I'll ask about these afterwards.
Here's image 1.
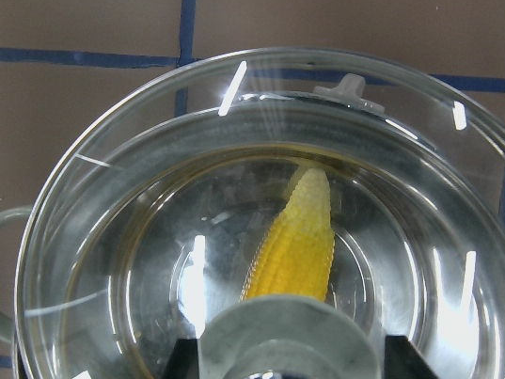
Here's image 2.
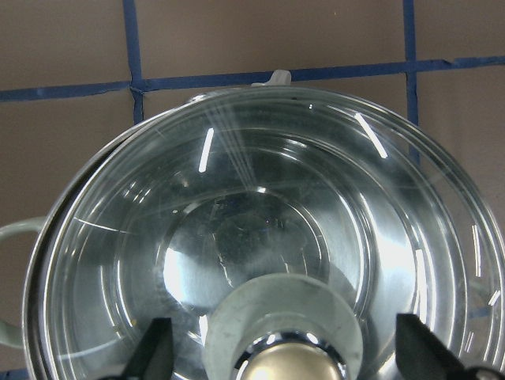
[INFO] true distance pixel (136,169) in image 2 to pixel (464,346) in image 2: 0.203 metres
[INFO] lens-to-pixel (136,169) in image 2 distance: 0.193 metres
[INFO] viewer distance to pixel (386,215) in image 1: 0.267 metres
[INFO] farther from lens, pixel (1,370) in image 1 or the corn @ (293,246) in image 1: pixel (1,370) in image 1
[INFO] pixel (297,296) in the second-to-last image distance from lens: 0.168 metres
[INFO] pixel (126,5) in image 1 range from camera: 0.313 metres
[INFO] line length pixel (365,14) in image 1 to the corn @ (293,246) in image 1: 0.177 metres
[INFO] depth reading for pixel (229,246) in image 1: 0.291 metres
